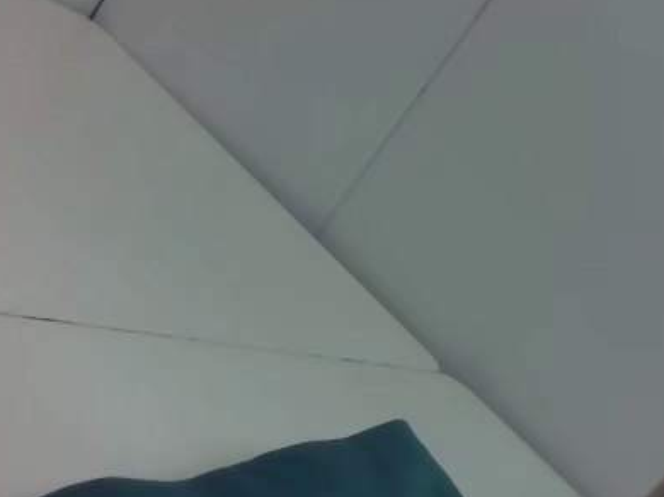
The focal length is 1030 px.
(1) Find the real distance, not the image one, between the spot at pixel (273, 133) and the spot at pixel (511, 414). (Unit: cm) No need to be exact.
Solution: Approximately 36 cm
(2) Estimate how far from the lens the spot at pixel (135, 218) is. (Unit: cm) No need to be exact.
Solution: Approximately 69 cm
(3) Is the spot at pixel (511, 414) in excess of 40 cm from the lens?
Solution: Yes
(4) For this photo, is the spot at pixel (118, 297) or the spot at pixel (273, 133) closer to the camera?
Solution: The spot at pixel (118, 297)
